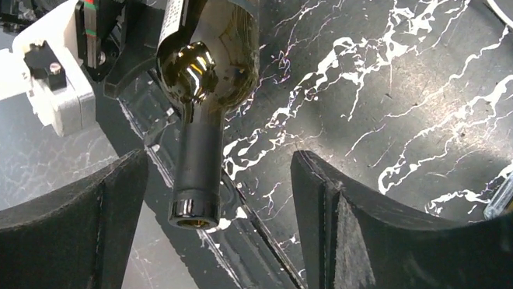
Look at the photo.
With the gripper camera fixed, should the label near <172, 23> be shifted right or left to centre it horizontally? right
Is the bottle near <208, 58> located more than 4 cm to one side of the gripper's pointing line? no
